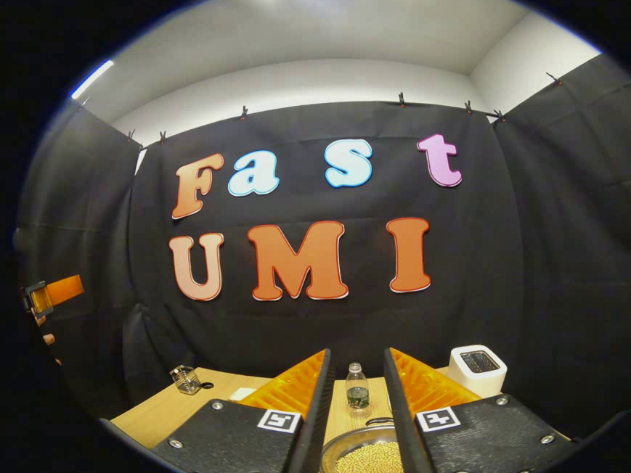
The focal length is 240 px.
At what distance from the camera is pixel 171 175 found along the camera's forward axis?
3.253ft

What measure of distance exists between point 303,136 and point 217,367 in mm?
1229

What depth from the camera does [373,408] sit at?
1.636 ft

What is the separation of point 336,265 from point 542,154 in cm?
106.9

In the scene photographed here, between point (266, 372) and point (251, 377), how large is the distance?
7.3 cm

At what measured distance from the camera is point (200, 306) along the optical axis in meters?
0.871

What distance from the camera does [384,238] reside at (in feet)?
2.778

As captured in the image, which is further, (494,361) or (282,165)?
(282,165)

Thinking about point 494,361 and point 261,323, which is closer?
point 494,361

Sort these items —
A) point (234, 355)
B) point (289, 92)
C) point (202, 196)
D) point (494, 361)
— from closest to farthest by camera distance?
point (494, 361) → point (234, 355) → point (202, 196) → point (289, 92)

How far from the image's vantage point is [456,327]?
754 millimetres

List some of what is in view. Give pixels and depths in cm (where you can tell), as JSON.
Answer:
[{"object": "small bottle", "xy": [357, 391], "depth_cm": 45.8}, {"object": "wooden table", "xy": [158, 418]}, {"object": "small dark loop handle", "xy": [377, 421], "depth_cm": 43.0}, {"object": "white appliance", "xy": [479, 368], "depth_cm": 38.9}, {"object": "shallow metal pot", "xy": [341, 451]}]

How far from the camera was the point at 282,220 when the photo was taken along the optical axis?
0.895 meters

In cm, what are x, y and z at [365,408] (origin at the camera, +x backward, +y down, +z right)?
(-45.6, 52.2, 10.9)

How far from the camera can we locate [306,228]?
881 mm

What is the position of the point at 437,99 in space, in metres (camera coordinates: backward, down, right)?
(-1.119, -1.040, 0.729)

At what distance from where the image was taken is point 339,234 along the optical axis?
85.8 centimetres

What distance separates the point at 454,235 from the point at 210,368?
1.265 m
